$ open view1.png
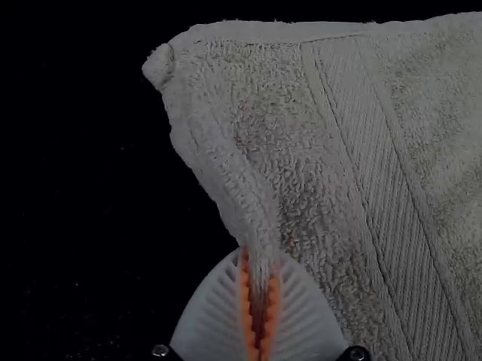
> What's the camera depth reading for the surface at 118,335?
~4.1 inches
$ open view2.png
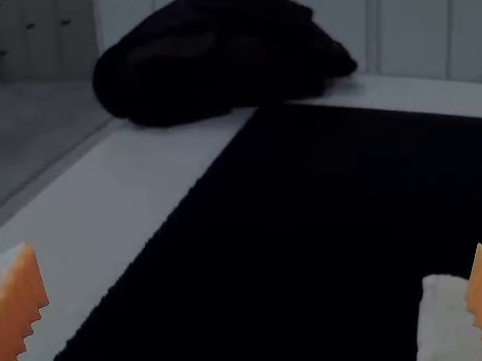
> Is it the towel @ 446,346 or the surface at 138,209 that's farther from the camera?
The surface at 138,209
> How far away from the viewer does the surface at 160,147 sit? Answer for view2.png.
~31.6 inches
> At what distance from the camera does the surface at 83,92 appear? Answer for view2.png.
~158.8 inches
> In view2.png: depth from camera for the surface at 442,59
~129.3 inches
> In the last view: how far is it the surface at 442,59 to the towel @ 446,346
~127.4 inches
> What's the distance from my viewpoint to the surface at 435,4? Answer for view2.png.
~123.5 inches
